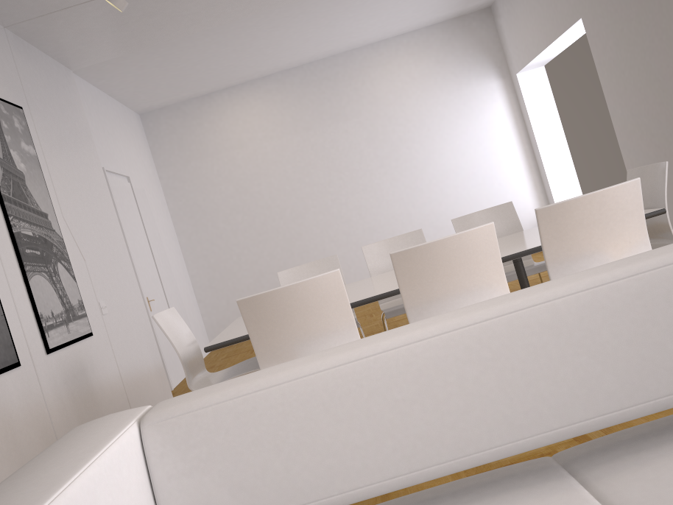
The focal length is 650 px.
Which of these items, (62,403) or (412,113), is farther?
(412,113)

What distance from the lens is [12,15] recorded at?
4779mm

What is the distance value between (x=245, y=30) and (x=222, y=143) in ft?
7.70

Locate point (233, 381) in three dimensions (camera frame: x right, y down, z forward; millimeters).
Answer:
(-205, 256, 1291)

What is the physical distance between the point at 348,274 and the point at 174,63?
369 cm

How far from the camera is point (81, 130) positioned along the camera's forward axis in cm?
600

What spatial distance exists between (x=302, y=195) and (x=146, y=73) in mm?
2736

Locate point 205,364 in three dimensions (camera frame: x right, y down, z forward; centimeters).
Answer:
(-161, 138, 803)

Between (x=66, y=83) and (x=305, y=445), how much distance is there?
5.72 m

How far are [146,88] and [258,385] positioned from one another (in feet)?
24.9

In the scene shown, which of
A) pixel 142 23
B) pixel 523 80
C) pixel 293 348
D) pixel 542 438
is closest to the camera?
pixel 542 438

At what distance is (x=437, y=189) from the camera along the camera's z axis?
30.4ft

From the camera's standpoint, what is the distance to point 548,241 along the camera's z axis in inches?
114

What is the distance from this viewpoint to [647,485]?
1.10m

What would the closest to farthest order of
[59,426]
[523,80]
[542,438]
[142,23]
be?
1. [542,438]
2. [59,426]
3. [142,23]
4. [523,80]

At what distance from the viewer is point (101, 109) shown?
7.45m

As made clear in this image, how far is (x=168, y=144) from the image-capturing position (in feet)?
30.2

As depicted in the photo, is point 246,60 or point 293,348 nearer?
point 293,348

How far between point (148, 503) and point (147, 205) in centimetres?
738

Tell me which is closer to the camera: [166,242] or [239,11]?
[239,11]

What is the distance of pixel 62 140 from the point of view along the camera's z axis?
5.46 metres

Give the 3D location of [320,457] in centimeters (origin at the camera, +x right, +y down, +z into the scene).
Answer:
(-3, 37, 118)

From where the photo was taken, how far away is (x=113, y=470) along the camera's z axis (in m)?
1.06
